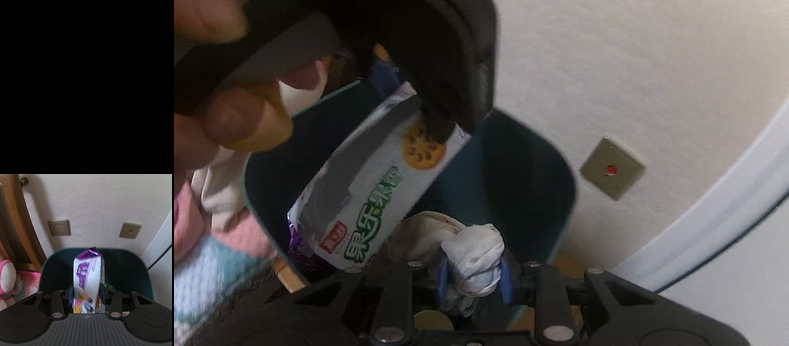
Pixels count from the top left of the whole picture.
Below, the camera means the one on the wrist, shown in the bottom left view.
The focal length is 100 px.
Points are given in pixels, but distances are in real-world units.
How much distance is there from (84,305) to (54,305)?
6.0cm

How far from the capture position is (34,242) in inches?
11.42

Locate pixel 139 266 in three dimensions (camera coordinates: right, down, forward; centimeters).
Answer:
(11.8, 1.4, 19.7)

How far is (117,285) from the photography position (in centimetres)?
29.8

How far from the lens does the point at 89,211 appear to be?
0.988 ft

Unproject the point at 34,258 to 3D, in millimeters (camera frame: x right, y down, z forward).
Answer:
(-191, -6, 331)

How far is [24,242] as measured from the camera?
267mm

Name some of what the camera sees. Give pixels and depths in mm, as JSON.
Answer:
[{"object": "open dark teal trash bin", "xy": [138, 266], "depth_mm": 199}, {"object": "switch plate", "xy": [129, 230], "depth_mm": 359}, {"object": "wall socket", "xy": [60, 227], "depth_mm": 358}]

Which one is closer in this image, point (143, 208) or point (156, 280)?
point (143, 208)

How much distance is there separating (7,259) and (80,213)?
0.382m

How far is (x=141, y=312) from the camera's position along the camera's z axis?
57 millimetres

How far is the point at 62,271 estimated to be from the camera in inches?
9.16

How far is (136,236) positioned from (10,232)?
0.529 metres

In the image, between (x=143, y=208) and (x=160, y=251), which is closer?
(x=143, y=208)

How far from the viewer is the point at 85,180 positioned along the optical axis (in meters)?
0.206

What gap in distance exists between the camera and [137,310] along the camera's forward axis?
60 millimetres

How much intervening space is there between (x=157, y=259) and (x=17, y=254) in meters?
0.719

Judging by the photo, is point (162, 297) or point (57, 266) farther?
point (162, 297)
